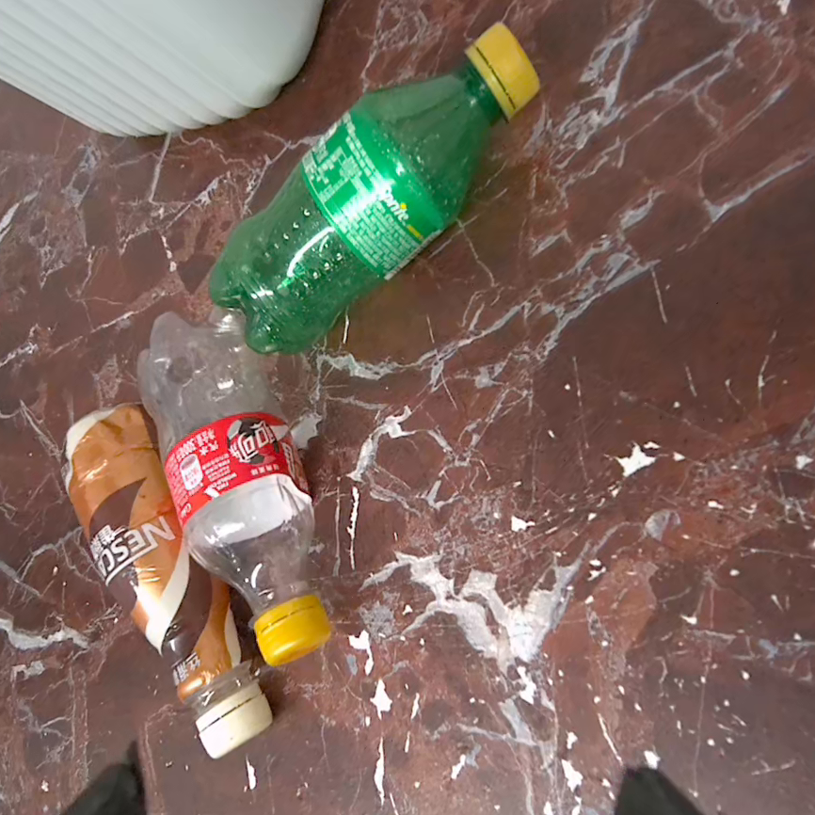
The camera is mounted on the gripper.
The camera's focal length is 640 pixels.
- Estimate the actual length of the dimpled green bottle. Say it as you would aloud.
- Fifteen centimetres
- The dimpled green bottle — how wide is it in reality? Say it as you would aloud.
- Six centimetres
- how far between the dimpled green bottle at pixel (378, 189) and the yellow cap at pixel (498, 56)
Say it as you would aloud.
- Six centimetres
